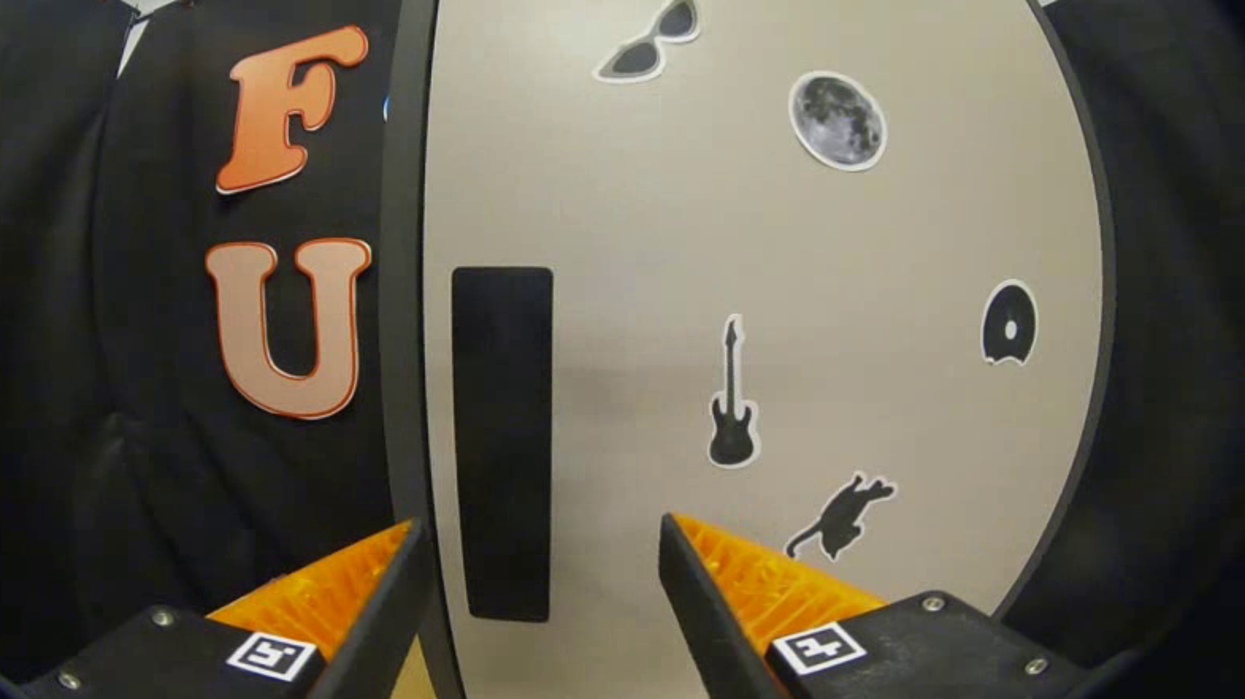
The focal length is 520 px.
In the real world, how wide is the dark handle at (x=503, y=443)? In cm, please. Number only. 3.9
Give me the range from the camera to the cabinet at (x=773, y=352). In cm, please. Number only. 19.3
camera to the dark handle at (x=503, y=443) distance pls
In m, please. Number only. 0.200
